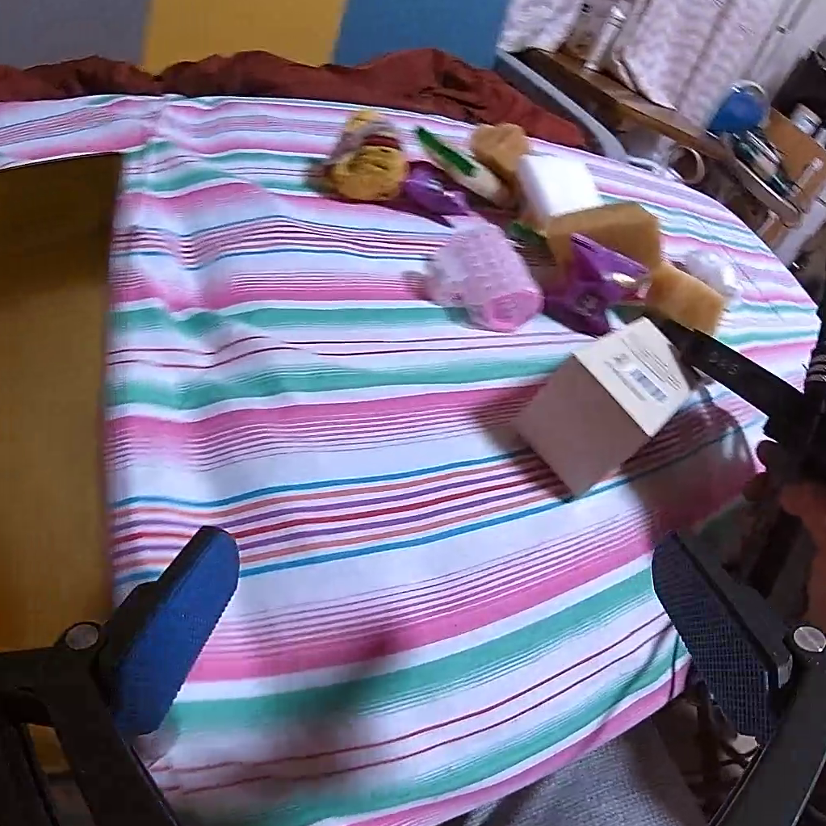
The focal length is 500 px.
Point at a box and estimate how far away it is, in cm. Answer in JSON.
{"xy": [611, 396], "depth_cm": 20.7}
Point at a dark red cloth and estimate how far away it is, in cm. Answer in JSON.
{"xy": [418, 79], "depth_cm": 59.0}
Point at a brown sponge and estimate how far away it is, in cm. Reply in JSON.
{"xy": [625, 228], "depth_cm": 31.5}
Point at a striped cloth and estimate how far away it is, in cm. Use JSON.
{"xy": [437, 630], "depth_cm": 17.0}
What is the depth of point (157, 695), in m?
0.064
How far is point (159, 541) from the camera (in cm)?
15.5
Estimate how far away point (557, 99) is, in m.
0.832
